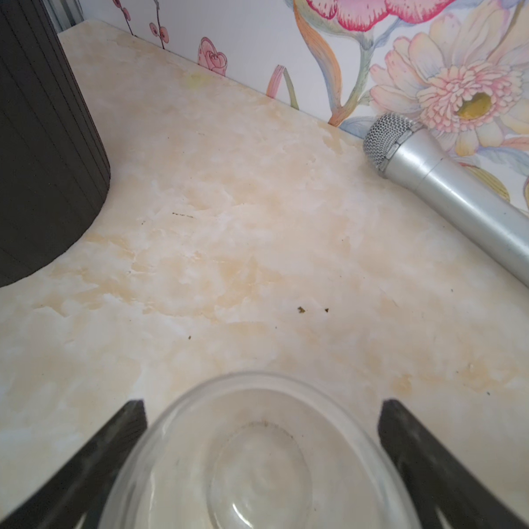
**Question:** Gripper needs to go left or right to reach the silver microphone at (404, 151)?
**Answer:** Right.

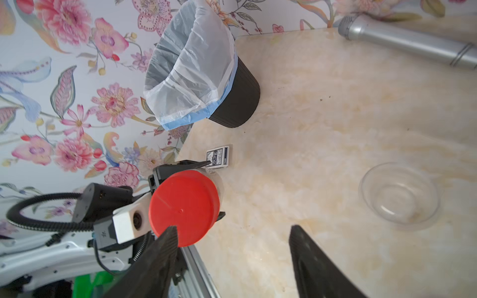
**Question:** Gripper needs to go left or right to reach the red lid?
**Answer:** Left.

